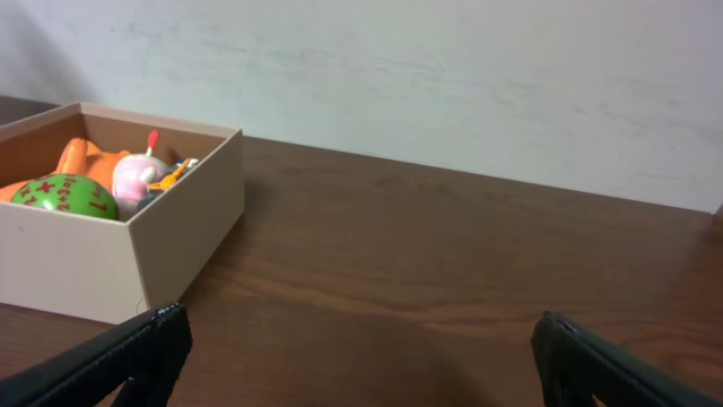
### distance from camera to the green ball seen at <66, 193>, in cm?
The depth is 26.5 centimeters.

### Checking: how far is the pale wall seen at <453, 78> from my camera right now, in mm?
Roughly 544 millimeters.

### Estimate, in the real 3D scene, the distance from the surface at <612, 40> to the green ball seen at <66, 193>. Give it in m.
It comes to 0.642 meters.

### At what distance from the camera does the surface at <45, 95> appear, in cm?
Estimated at 65.2 centimeters.

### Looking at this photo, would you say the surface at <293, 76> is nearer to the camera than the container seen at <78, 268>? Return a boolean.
false

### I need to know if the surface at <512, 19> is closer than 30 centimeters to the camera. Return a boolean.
false

